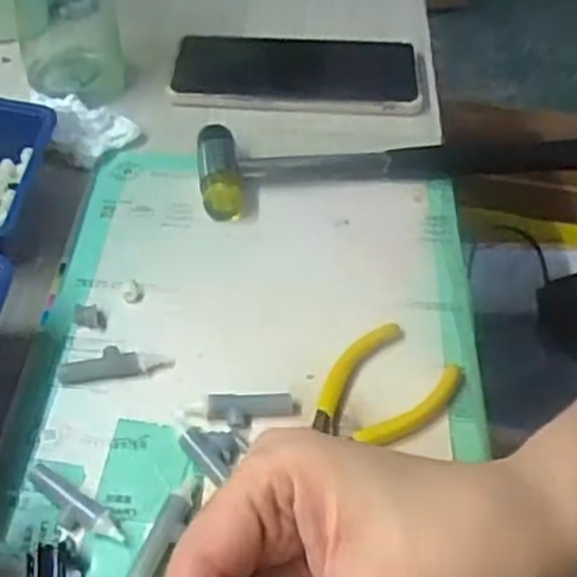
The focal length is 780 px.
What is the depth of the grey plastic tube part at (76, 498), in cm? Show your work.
Opposite edges: (29, 469), (124, 541)
Real span: about 4.8 cm
Span in the image = sqrt((124 - 29)^2 + (541 - 469)^2) = 119 px
Distance from the camera = focal length * real span / span in the image = 780 * 4.8 / 119 = 31.5 cm
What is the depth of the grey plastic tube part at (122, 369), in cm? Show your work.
Opposite edges: (57, 374), (173, 359)
Real span: about 5.5 cm
Span in the image = sqrt((173 - 57)^2 + (374 - 359)^2) = 117 px
Distance from the camera = focal length * real span / span in the image = 780 * 5.5 / 117 = 36.7 cm
